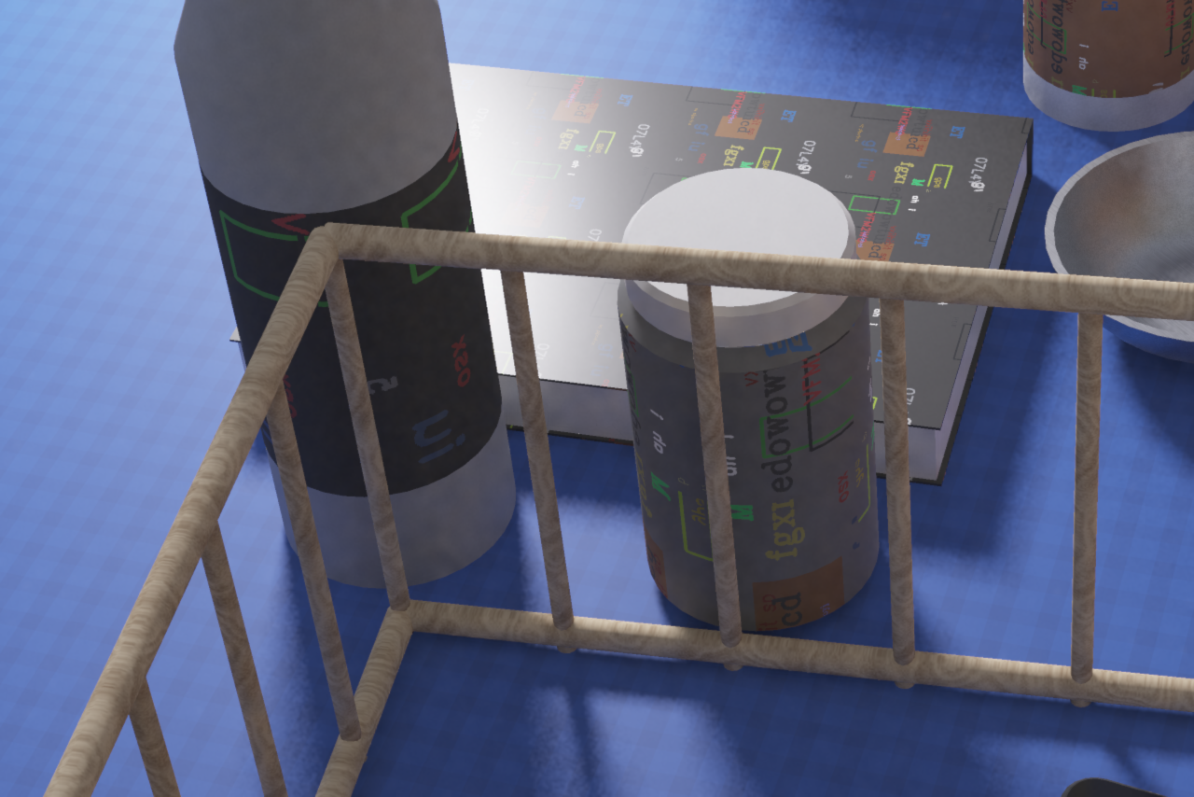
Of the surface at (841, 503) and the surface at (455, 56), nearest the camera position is the surface at (841, 503).
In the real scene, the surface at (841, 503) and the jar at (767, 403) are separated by five centimetres, point to point.
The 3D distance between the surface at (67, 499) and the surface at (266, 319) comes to fifteen centimetres.
